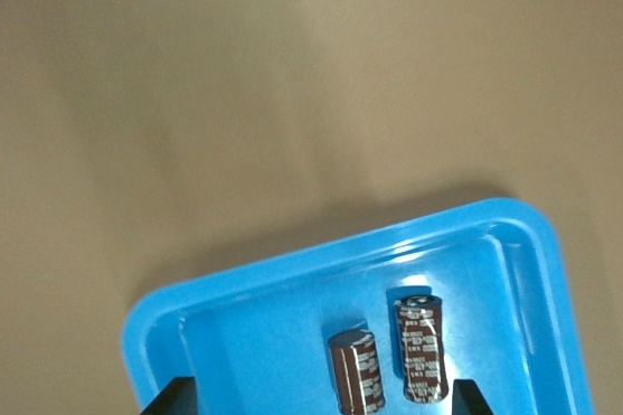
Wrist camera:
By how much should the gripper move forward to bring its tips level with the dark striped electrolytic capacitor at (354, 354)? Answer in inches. 3.5
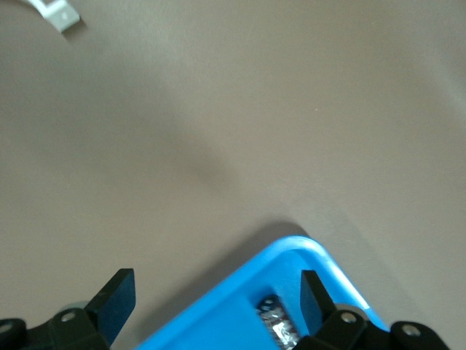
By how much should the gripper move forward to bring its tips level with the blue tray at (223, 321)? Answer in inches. 5.2
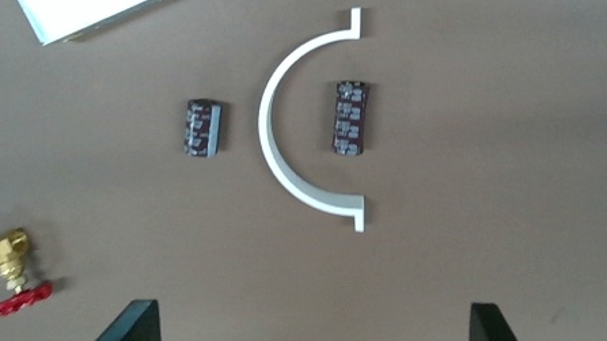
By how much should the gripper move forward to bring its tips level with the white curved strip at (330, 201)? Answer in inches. 12.6
